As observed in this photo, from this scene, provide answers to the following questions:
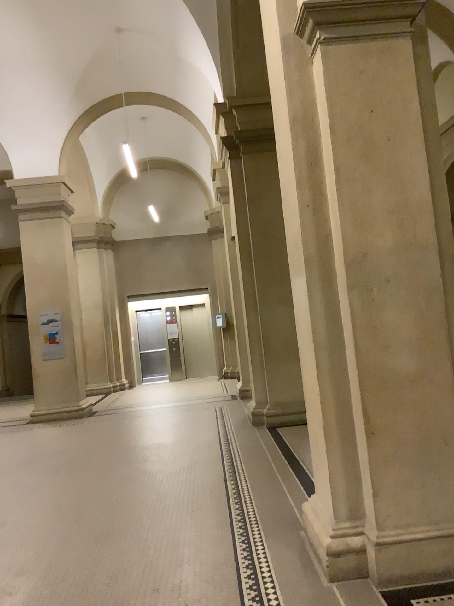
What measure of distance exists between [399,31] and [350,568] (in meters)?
3.05

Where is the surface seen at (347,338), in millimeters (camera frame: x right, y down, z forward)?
(692, 239, 2861)

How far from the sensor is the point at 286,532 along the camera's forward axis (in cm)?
348

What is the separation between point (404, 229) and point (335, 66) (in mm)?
1015

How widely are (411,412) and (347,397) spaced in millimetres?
350

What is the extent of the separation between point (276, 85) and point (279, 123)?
0.90 ft

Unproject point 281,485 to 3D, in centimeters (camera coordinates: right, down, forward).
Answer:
(49, 168, 447)

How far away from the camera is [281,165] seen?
125 inches

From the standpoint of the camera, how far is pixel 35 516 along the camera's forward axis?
4.25 metres

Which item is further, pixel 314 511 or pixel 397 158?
pixel 314 511

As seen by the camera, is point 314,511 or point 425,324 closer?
point 425,324

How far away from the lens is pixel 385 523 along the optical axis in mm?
2746

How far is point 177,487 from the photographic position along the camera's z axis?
469cm

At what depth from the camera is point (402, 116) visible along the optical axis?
2879 millimetres

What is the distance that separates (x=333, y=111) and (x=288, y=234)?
0.75m

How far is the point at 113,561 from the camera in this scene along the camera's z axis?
3312mm

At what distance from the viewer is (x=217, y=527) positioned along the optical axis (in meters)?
3.68

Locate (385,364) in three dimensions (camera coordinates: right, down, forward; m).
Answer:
(0.88, 0.38, 2.79)

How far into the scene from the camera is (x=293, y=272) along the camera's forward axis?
3.13 meters

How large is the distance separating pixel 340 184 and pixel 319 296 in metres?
0.66
